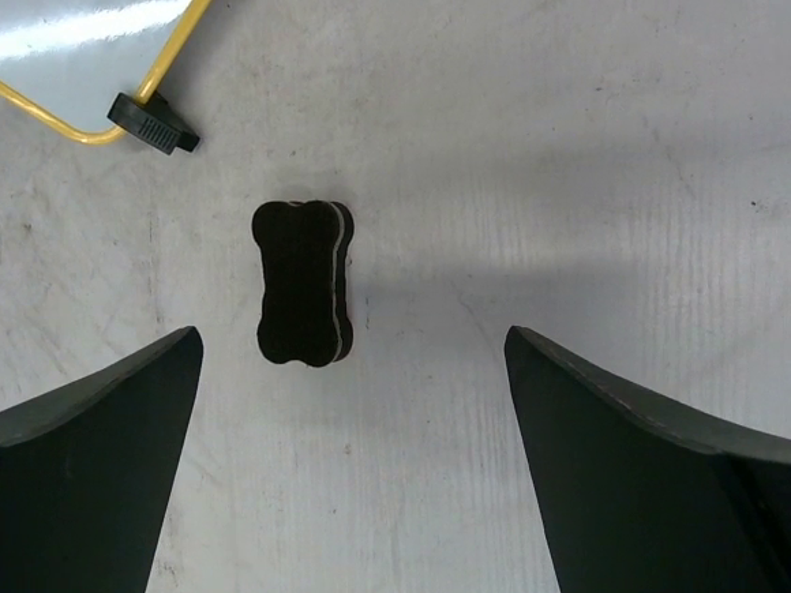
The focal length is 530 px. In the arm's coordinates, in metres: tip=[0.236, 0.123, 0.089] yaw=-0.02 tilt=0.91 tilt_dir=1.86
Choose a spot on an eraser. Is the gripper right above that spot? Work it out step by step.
Eraser: pixel (304, 282)
Going straight down, the gripper lands at: (425, 315)
Gap right in the image ~ -0.047 m
Gap up in the image ~ 0.014 m
Image right, in the arm's axes = (cos(yaw), sin(yaw)) = (cos(-0.02), sin(-0.02)) = (1.000, -0.020)
Image up, in the arm's axes = (-sin(yaw), cos(yaw)) = (0.020, 1.000)
Move = gap right * image right + gap up * image up = -0.047 * (1.000, -0.020) + 0.014 * (0.020, 1.000) = (-0.047, 0.015) m
New position = tip + move = (0.236, 0.123) + (-0.047, 0.015) = (0.189, 0.138) m
Distance to move = sqrt((-0.047)**2 + 0.015**2) = 0.049 m
Lined up (within 0.02 m)? 0.049 >= 0.02, so no
